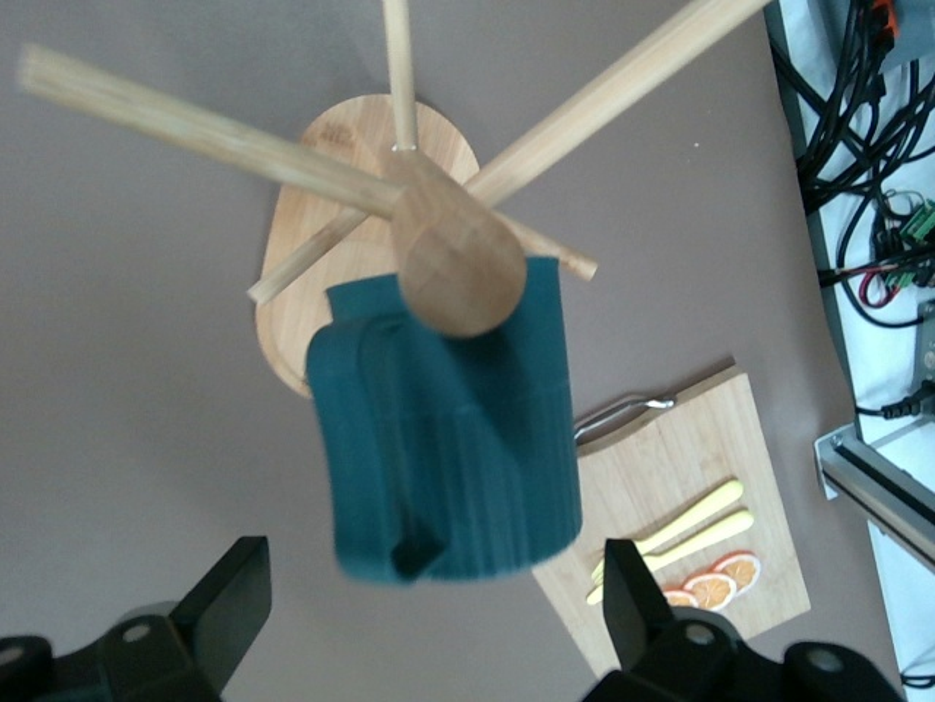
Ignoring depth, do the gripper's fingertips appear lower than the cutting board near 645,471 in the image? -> yes
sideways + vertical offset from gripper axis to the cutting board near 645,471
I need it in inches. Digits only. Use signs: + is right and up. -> 6.2, -2.5
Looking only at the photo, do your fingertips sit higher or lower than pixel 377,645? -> higher
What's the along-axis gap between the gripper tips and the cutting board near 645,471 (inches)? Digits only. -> 12.6
